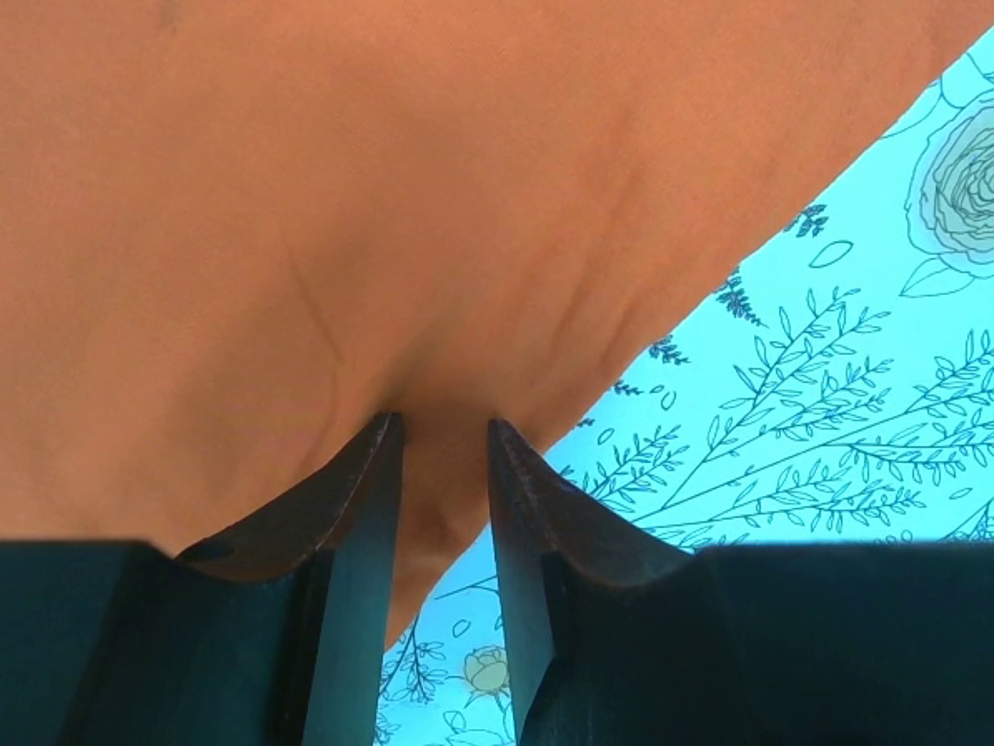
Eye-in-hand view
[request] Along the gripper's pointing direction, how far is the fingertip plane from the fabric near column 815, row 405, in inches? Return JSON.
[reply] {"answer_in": 0.3}
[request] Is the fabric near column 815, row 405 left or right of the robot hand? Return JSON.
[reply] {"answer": "right"}
